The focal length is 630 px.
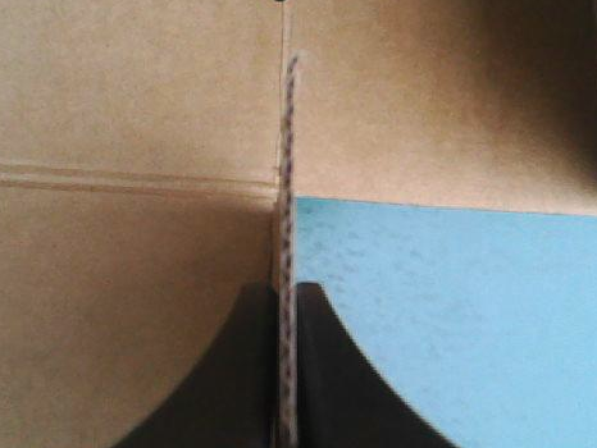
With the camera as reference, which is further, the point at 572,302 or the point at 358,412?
the point at 572,302

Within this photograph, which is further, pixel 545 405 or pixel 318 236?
pixel 545 405

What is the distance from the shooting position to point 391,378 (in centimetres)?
29.4

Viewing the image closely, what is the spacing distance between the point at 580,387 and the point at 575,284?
2.01 inches

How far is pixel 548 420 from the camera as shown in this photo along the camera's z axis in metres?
0.329

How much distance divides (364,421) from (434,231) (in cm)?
23.3

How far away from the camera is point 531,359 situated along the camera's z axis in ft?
1.068

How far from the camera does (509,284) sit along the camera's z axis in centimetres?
32.1

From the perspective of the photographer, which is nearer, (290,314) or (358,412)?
(358,412)

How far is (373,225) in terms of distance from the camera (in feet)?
0.951

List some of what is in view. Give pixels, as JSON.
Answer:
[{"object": "box", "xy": [73, 77]}]

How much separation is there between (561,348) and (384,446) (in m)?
0.291

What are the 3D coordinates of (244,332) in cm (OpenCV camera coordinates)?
(-0.8, 1.7, 10.0)

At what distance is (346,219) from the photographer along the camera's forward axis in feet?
0.932

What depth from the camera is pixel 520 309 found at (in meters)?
0.324

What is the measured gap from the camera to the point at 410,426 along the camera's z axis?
78mm

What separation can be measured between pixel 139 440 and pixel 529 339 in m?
0.287

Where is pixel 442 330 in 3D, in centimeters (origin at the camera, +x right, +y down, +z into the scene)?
(6.7, 4.9, 30.4)
